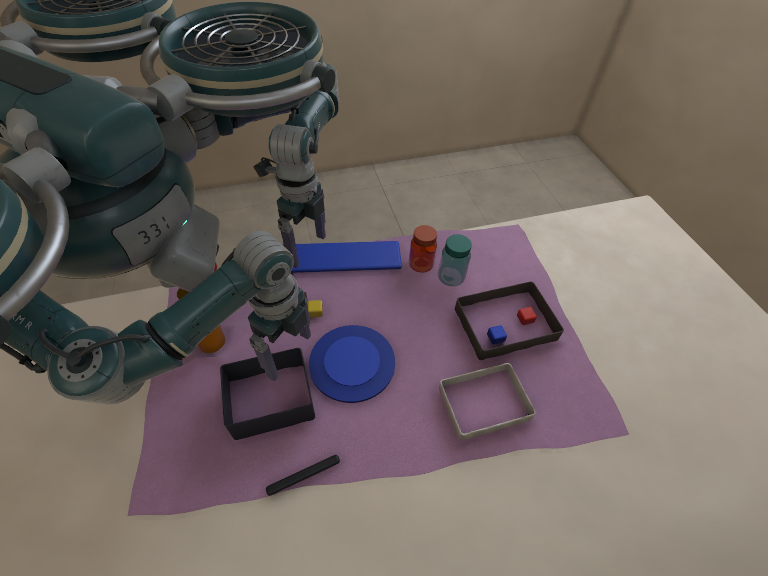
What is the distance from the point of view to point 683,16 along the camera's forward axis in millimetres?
2007

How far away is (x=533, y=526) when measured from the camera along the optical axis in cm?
77.8

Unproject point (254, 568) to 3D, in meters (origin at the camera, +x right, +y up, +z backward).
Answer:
(-0.212, -0.458, -0.728)

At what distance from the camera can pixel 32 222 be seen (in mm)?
455

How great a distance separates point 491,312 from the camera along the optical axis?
1.058 metres

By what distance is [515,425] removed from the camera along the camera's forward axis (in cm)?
88.4

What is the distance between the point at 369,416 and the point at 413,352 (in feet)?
0.579

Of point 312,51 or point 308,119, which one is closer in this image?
point 312,51

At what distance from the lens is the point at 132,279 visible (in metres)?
2.013

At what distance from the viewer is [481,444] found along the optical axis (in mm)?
864

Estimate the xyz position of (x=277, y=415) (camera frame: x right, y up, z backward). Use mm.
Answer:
(-196, -235, -820)

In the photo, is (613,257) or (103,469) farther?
(613,257)

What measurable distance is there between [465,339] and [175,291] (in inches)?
27.53

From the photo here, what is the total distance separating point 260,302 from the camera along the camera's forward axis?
592 mm

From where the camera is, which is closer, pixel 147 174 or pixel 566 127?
pixel 147 174

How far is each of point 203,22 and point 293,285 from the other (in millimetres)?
454

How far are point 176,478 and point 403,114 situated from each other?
6.896ft

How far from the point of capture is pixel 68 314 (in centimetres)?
52.4

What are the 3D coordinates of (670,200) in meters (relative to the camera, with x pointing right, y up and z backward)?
(1.458, 0.445, -2.266)

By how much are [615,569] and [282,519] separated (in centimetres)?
56.7

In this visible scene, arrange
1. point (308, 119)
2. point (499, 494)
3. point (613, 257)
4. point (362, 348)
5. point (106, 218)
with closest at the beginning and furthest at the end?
point (106, 218) → point (308, 119) → point (499, 494) → point (362, 348) → point (613, 257)

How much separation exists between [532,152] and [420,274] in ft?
6.410

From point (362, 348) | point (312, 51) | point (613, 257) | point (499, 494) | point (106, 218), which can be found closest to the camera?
point (106, 218)
